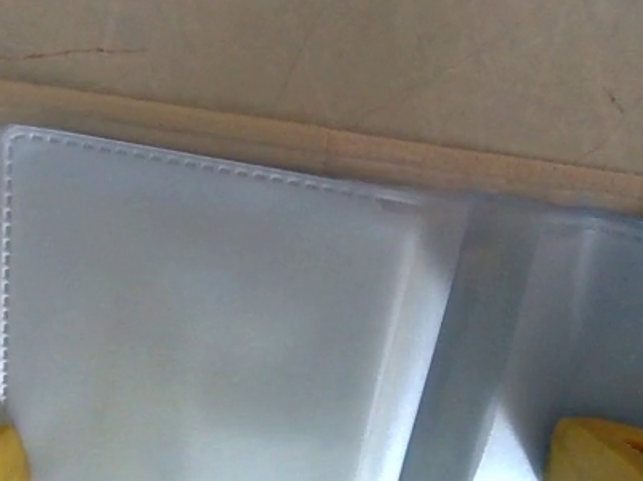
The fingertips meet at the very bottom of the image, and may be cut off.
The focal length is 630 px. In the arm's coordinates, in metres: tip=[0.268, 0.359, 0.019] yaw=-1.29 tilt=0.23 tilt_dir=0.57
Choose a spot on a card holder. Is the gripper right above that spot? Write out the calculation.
Card holder: pixel (204, 315)
Where the gripper would land: (286, 455)
Gap right in the image ≈ -0.011 m
Gap up in the image ≈ 0.022 m
Image right, in the arm's axes = (cos(yaw), sin(yaw)) = (cos(-1.29), sin(-1.29)) = (0.277, -0.961)
Image up, in the arm's axes = (-sin(yaw), cos(yaw)) = (0.961, 0.277)
Move = gap right × image right + gap up × image up = -0.011 × (0.277, -0.961) + 0.022 × (0.961, 0.277) = (0.018, 0.017) m
Target = tip + move = (0.268, 0.359) + (0.018, 0.017) = (0.286, 0.376) m
Length of the move = √(0.018² + 0.017²) = 0.025 m
Lined up (within 0.02 m)? 0.025 ≥ 0.02, so no
